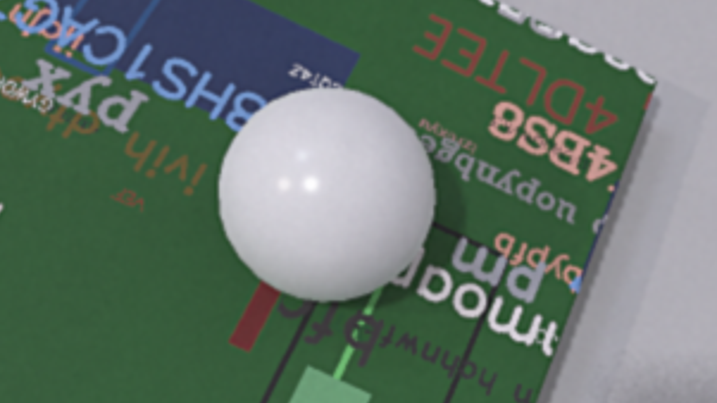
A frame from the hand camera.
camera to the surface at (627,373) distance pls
22.5 centimetres
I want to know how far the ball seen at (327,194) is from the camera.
17.3 centimetres
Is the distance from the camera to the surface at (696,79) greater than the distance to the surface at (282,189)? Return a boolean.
true
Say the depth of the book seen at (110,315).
19.9 centimetres
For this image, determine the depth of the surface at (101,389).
19.3 centimetres
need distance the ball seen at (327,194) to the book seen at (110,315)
5.3 centimetres
